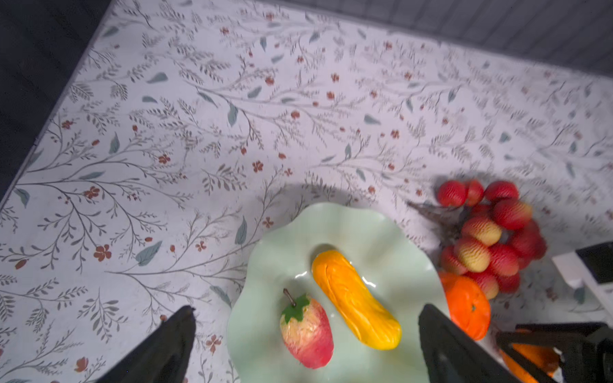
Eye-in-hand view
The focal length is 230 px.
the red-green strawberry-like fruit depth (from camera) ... 23 cm
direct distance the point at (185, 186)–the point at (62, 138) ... 17 cm
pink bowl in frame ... false
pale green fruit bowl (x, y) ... (396, 230)
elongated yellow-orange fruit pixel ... (355, 298)
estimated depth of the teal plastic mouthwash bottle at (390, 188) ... not found
